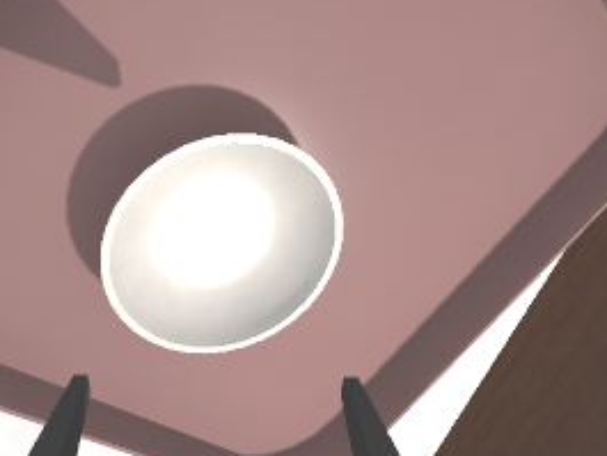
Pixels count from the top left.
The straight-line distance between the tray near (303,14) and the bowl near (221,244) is 3.6 inches.
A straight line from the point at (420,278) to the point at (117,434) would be 6.0 inches long.
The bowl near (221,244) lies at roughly 8.2 inches from the camera.
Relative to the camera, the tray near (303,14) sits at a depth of 7.1 inches.
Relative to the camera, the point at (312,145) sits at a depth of 8.2 inches.
